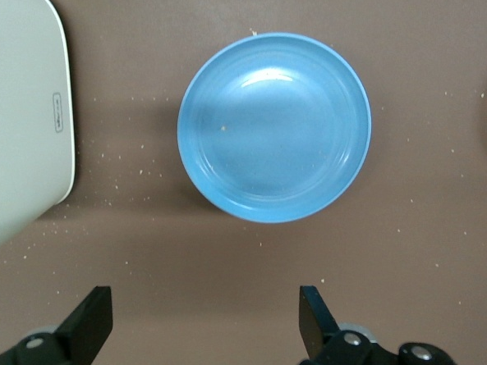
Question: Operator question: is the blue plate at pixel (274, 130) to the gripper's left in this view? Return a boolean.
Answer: false

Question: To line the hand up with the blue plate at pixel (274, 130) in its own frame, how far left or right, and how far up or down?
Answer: Go 6.1 cm to the right and 9.2 cm up.

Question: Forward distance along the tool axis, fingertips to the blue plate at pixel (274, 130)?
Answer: About 19.0 cm along the axis.

